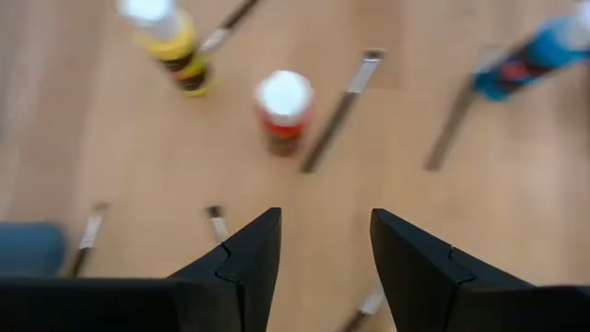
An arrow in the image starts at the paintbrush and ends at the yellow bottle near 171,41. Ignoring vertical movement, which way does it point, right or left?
left
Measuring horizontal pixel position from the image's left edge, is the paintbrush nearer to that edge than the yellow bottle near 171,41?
no
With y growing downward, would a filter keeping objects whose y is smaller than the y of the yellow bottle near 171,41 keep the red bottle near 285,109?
no
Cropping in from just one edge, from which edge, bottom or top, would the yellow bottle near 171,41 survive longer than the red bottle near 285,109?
bottom
